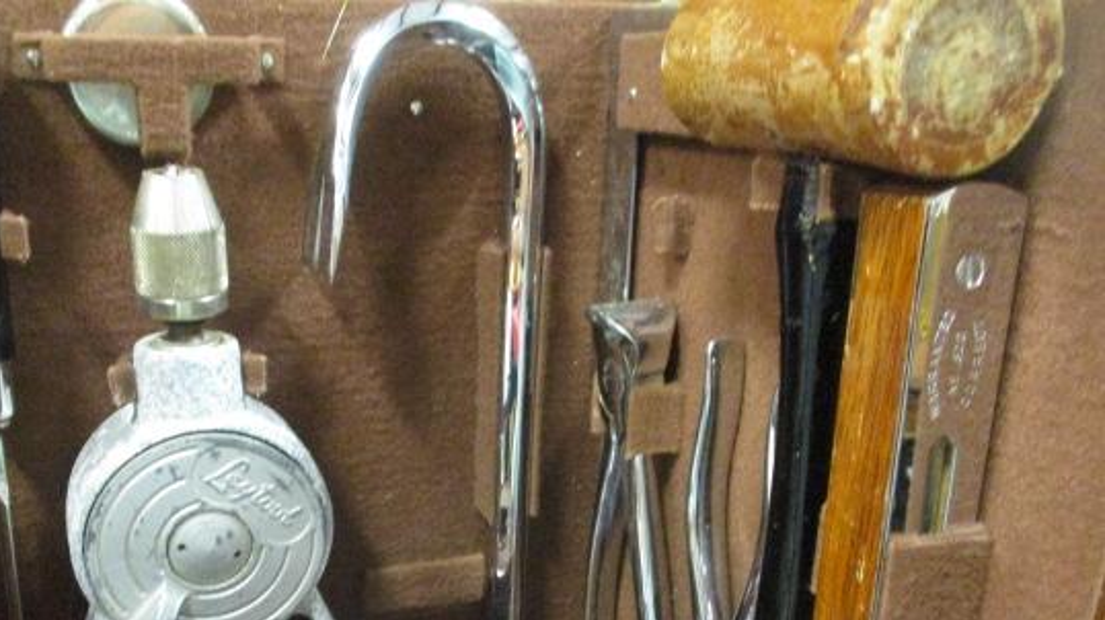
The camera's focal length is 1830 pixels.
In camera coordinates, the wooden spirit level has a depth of five hundred sixty-six millimetres.
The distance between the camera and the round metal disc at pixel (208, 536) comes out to six hundred thirty-six millimetres.
